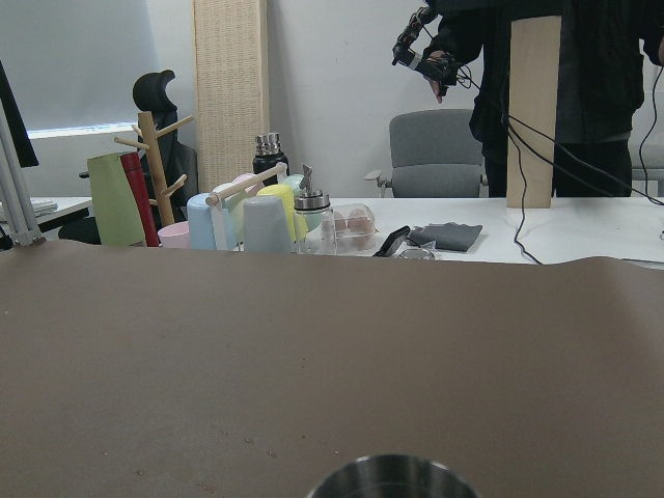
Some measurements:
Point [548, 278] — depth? 0.500 m
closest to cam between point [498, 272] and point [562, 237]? point [498, 272]
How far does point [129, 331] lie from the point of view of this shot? 0.475 m
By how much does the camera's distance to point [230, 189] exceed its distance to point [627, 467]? 0.471 m
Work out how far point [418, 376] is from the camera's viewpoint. 0.363 m
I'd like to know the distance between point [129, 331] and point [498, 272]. 0.389 m
